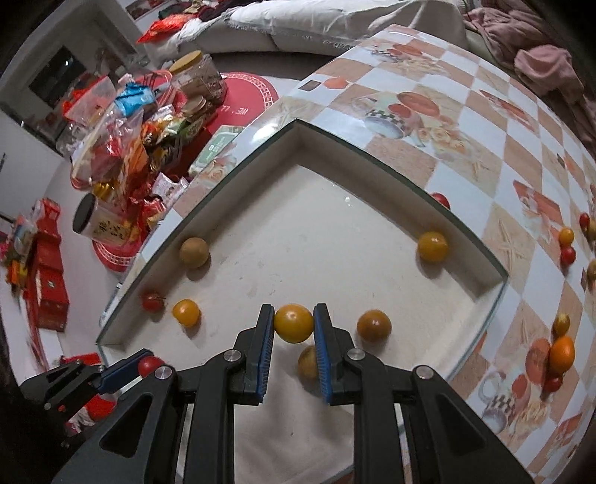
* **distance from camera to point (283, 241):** 17.6 cm
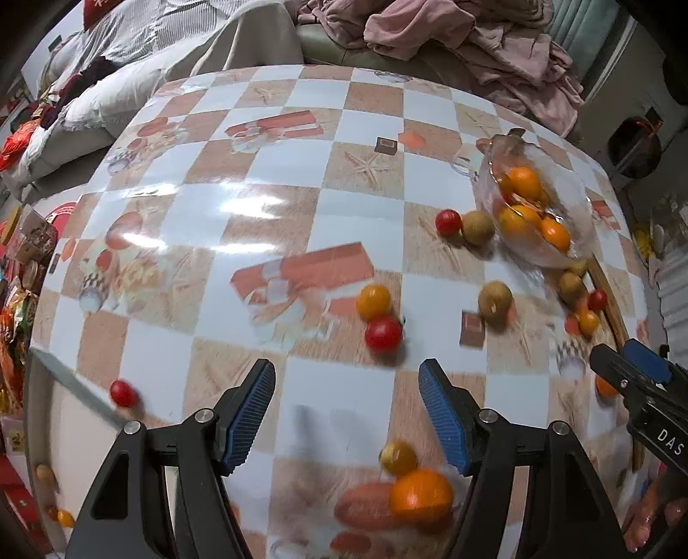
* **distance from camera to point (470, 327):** 16.7 cm
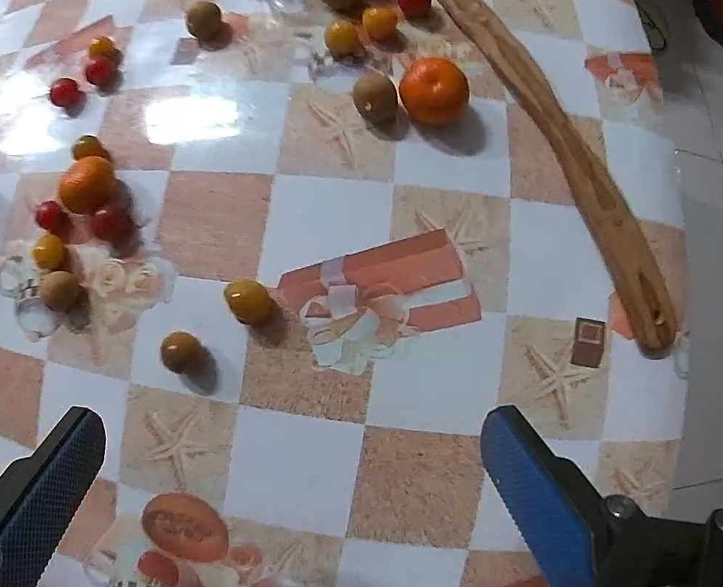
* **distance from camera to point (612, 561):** 5.8 cm
